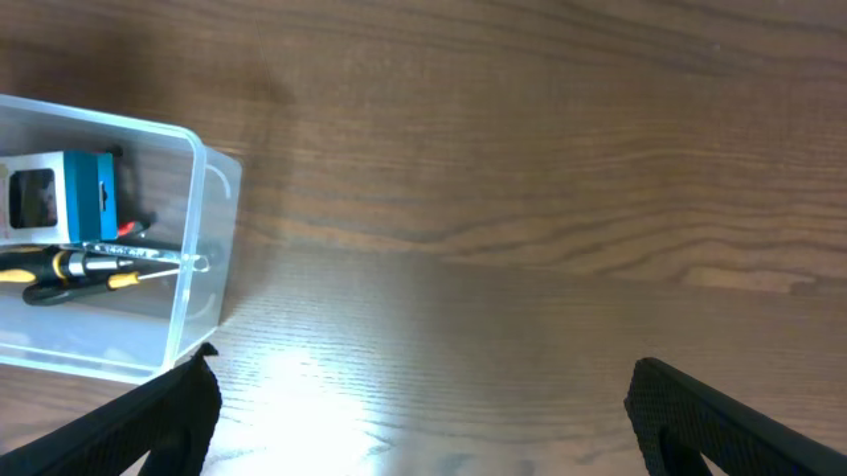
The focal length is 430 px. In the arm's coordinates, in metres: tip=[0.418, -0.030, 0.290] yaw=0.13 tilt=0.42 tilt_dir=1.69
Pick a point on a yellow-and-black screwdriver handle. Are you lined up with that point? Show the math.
Yellow-and-black screwdriver handle: pixel (31, 265)
Going straight down, the gripper lands at: (419, 273)
Offset right in the image ≈ -0.332 m
Offset up in the image ≈ 0.007 m
Image right, in the arm's axes = (cos(yaw), sin(yaw)) = (cos(0.13), sin(0.13)) = (0.992, 0.130)
Image up, in the arm's axes = (-sin(yaw), cos(yaw)) = (-0.130, 0.992)
Move = offset right × image right + offset up × image up = -0.332 × (0.992, 0.130) + 0.007 × (-0.130, 0.992) = (-0.330, -0.036) m
New position = tip + move = (0.418, -0.030) + (-0.330, -0.036) = (0.088, -0.066) m
Length of the move = √((-0.330)² + (-0.036)²) = 0.332 m
Lined up (within 0.02 m)? 0.332 ≥ 0.02, so no
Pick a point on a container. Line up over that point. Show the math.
Container: pixel (115, 336)
Going straight down, the gripper lands at: (419, 273)
Offset right in the image ≈ -0.286 m
Offset up in the image ≈ -0.063 m
Image right, in the arm's axes = (cos(yaw), sin(yaw)) = (cos(0.13), sin(0.13)) = (0.992, 0.130)
Image up, in the arm's axes = (-sin(yaw), cos(yaw)) = (-0.130, 0.992)
Move = offset right × image right + offset up × image up = -0.286 × (0.992, 0.130) + (-0.063) × (-0.130, 0.992) = (-0.276, -0.100) m
New position = tip + move = (0.418, -0.030) + (-0.276, -0.100) = (0.142, -0.130) m
Length of the move = √((-0.276)² + (-0.100)²) = 0.294 m
Lined up before the move (within 0.02 m)? 0.294 ≥ 0.02, so no
